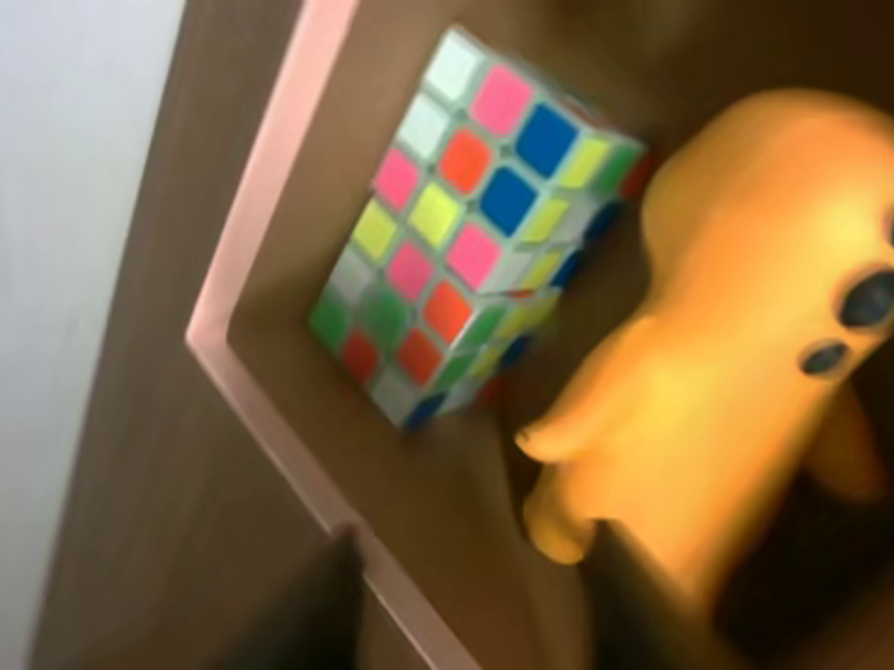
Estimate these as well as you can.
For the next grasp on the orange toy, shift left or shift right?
Right.

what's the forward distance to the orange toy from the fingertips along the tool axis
53 mm.

